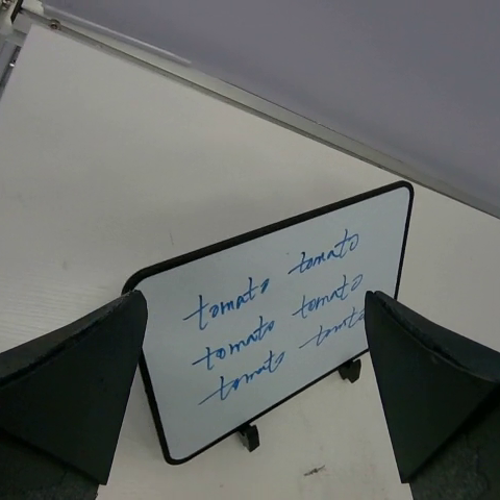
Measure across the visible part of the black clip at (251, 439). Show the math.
True size ≈ 2.7 cm
Edges: (244, 425), (256, 448)
Size in the image = √((256 - 244)² + (448 - 425)²) = 26 px
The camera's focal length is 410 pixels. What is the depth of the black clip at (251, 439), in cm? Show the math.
Depth = focal length · true size / size in the image = 410 · 2.7 / 26 = 42.6 cm
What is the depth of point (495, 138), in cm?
57.2
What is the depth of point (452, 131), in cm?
57.4
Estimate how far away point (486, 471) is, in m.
0.07
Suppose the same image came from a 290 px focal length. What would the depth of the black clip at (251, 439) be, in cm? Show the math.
Depth = focal length · true size / size in the image = 290 · 2.7 / 26 = 30.1 cm
